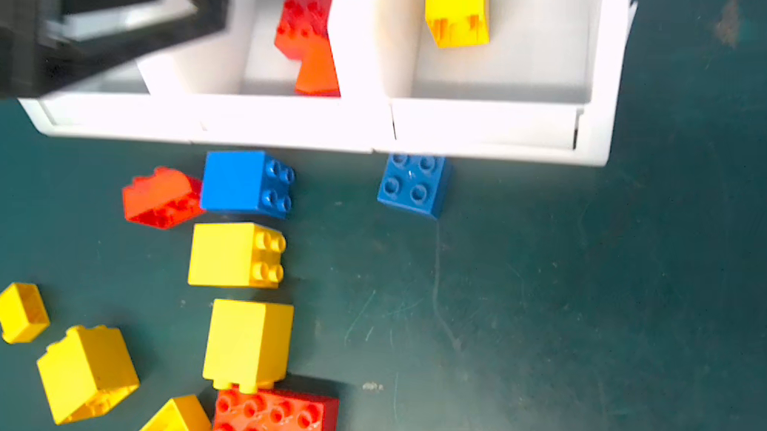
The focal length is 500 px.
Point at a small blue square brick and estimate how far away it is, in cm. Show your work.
Position in the image: (414, 183)
Edges: (384, 174), (445, 189)
Size in the image = sqrt((445 - 384)^2 + (189 - 174)^2) = 63 px
Actual size: about 3.5 cm
Distance from the camera = focal length * actual size / size in the image = 500 * 3.5 / 63 = 27.8 cm
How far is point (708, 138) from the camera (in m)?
0.255
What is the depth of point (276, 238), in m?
0.294
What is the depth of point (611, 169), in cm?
26.3
